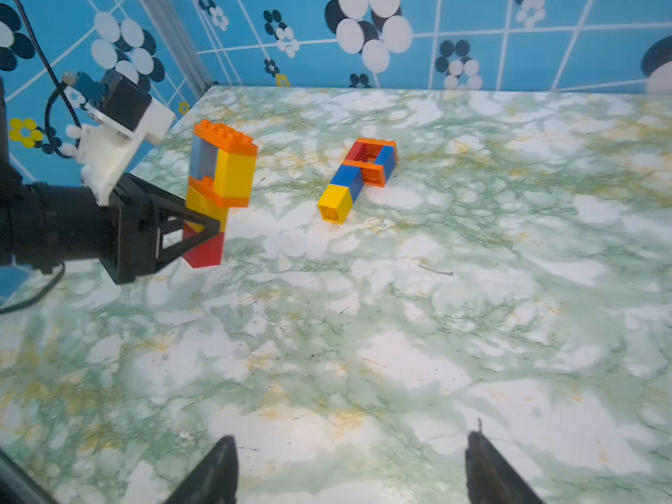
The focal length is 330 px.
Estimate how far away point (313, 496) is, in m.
0.295
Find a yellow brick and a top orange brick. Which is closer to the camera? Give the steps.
Yellow brick: pixel (338, 198), depth ≈ 45.3 cm
Top orange brick: pixel (235, 142), depth ≈ 29.9 cm
Comparison: 29.9 < 45.3
Answer: top orange brick
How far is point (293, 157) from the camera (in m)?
0.581
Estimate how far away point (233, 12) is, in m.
0.682
